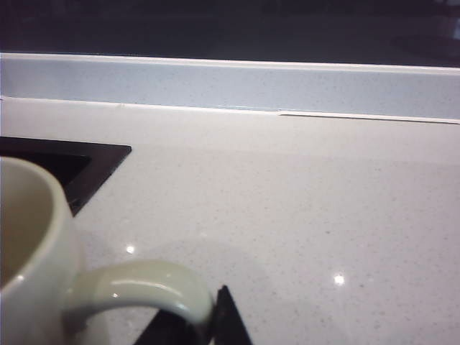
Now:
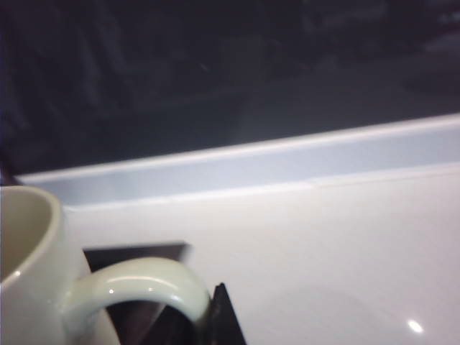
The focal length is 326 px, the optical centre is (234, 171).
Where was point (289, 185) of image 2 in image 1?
[255, 113]
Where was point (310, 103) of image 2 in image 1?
[297, 21]
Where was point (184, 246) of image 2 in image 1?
[125, 152]
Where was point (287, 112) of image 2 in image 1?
[269, 27]
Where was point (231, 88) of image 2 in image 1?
out of view
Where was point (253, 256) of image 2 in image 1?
[201, 174]
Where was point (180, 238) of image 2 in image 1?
[122, 145]
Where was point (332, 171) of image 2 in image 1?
[304, 105]
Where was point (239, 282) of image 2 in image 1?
[180, 196]
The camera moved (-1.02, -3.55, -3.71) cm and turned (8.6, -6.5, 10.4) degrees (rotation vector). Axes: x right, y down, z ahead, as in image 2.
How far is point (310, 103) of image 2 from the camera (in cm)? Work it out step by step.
In image 1: (297, 21)
Lens distortion: small
With the camera's turn undone = (297, 21) rotated by (-8.6, 6.5, -10.4) degrees = (308, 62)
Parallax in y = 62 − 103 = -41 px
Pixels from centre = 62 − 171 = -109 px
Depth = (focal length × move down − pixels from centre × move ahead) / parallax = (326 × (-3.55) − (-109) × (-3.71)) / (-41) = (-1157.3 − 404.39) / (-41) = -1561.69 / (-41) = 38.1 cm
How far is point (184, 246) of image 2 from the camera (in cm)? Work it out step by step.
In image 1: (125, 152)
Lens distortion: small
With the camera's turn undone = (125, 152) rotated by (-8.6, 6.5, -10.4) degrees = (167, 217)
Parallax in y = 217 − 246 = -29 px
Pixels from centre = 217 − 171 = 46 px
Depth = (focal length × move down − pixels from centre × move ahead) / parallax = (326 × (-3.55) − 46 × (-3.71)) / (-29) = (-1157.3 − (-170.66)) / (-29) = -986.64 / (-29) = 34.0 cm
